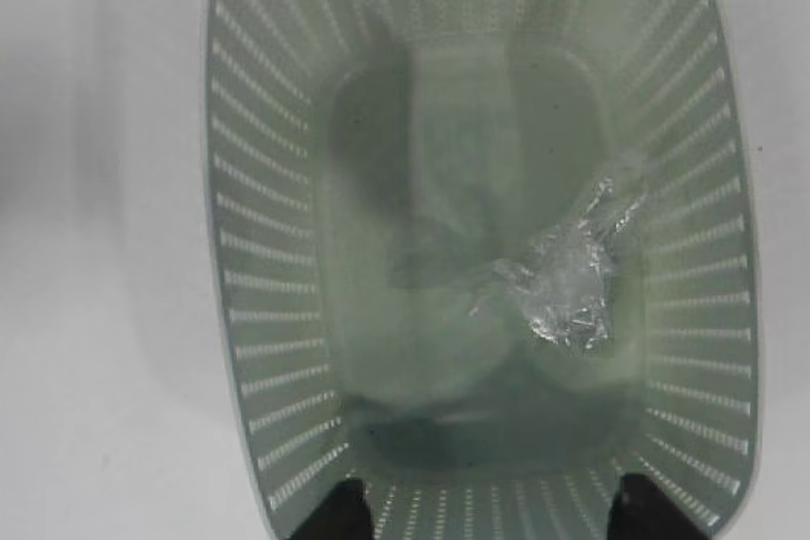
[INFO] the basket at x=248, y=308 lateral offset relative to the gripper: 7.2 cm left
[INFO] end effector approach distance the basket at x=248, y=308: 12.1 cm
